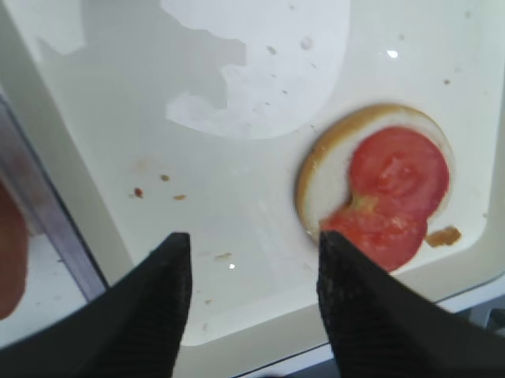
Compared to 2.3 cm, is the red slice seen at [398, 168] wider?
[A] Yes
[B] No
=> A
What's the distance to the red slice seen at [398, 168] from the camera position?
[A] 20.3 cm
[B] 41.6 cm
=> A
